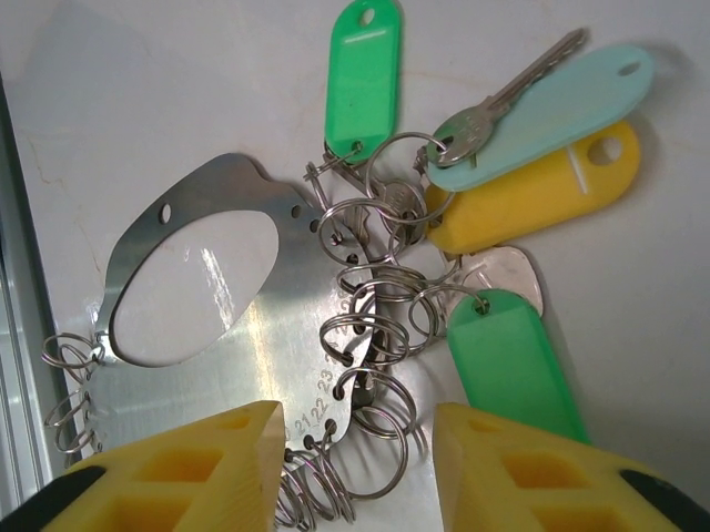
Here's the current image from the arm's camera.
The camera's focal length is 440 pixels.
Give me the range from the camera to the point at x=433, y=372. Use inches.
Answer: Close to 4 inches.
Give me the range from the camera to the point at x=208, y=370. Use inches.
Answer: Close to 6 inches.
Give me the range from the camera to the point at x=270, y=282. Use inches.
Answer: Close to 6 inches.
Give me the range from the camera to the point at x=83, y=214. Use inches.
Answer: Close to 9 inches.
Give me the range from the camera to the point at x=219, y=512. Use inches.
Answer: Close to 2 inches.
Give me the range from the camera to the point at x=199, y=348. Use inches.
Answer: Close to 7 inches.
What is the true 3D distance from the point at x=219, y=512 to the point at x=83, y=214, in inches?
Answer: Roughly 9 inches in a straight line.
